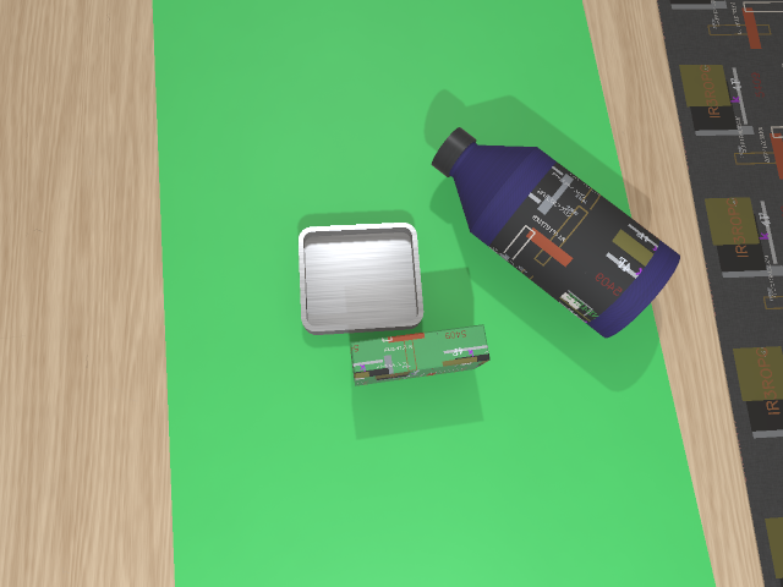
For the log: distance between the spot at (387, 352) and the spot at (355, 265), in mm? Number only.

81

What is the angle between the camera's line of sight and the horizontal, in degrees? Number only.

76

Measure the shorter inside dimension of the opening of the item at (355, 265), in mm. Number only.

63

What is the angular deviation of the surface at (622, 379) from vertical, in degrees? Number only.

90

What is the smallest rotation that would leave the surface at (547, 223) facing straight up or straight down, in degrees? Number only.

26

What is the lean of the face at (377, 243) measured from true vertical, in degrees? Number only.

90

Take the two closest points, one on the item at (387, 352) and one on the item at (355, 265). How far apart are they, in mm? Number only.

11

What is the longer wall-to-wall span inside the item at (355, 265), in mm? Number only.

71

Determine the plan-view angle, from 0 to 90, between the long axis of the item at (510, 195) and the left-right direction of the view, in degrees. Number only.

39

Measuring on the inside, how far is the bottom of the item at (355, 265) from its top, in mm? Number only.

10

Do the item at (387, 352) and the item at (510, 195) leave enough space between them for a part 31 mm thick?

Yes

